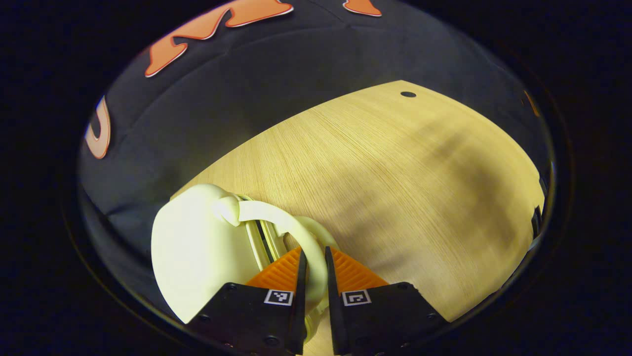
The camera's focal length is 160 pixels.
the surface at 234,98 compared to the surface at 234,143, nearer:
surface at 234,98
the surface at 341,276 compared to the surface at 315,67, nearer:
surface at 341,276
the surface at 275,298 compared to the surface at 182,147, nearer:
surface at 275,298
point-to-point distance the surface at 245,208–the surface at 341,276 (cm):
11.0
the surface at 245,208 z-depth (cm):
14.2
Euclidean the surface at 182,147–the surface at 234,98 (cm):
20.0
